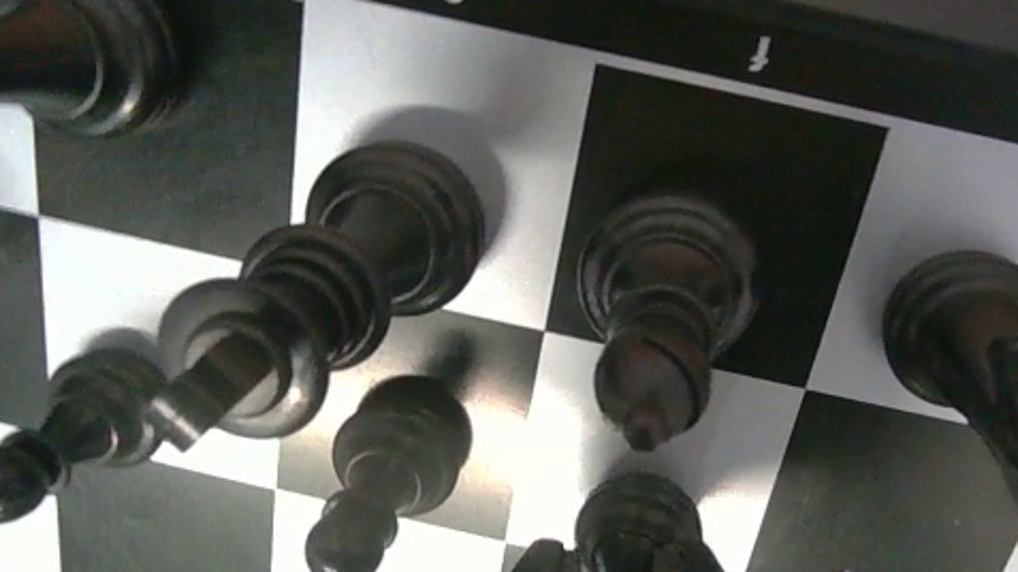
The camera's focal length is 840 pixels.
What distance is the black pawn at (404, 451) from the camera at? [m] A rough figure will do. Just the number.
0.10

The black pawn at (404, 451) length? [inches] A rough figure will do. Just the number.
1

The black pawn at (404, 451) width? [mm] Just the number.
14

